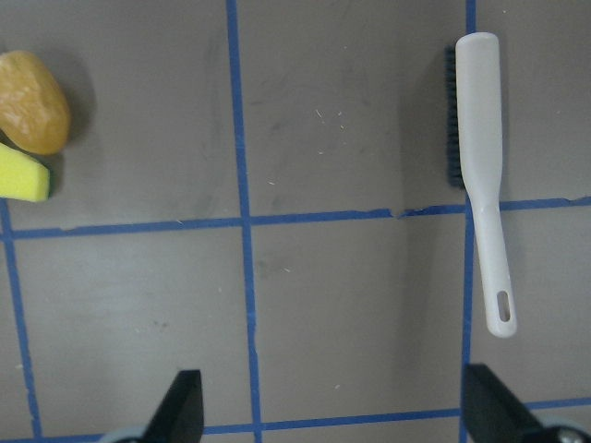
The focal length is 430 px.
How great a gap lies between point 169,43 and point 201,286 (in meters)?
0.247

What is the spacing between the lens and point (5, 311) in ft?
1.490

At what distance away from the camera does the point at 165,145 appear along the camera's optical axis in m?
0.432

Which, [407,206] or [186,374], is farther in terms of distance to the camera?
[407,206]

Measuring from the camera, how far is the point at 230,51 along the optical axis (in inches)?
16.51

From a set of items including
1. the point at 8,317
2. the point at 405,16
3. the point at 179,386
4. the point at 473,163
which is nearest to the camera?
the point at 179,386

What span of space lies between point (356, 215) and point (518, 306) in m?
0.212

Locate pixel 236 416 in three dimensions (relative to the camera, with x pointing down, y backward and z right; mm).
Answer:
(220, -486, -68)

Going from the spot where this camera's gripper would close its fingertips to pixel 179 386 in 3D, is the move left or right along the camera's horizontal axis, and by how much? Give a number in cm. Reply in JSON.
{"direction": "left", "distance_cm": 4.8}

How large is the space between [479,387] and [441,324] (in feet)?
1.205

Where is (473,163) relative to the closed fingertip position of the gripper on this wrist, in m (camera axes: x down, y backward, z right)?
(-0.112, -0.233, 0.150)

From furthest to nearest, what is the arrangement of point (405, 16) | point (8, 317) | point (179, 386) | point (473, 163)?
point (8, 317) > point (405, 16) > point (473, 163) > point (179, 386)

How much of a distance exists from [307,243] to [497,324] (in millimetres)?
196

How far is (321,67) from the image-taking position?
0.425 meters

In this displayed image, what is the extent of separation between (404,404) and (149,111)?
0.424 meters

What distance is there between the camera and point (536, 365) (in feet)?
1.611

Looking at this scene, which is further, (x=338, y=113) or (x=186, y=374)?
(x=338, y=113)

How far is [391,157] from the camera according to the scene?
444 mm

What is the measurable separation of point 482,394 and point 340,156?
335 millimetres

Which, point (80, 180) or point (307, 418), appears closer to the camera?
point (80, 180)

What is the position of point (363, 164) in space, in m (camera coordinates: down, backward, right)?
(-0.060, -0.444, 0.069)

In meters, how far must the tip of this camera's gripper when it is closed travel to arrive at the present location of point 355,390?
0.357

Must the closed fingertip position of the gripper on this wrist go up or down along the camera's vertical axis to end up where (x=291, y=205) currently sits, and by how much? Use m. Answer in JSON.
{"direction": "up", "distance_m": 0.076}

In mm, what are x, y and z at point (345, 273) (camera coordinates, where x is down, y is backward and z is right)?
(55, -463, 53)

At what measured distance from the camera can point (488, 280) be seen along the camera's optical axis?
1.267ft

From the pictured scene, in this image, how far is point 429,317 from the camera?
18.74 inches

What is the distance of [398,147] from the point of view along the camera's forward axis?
1.451ft
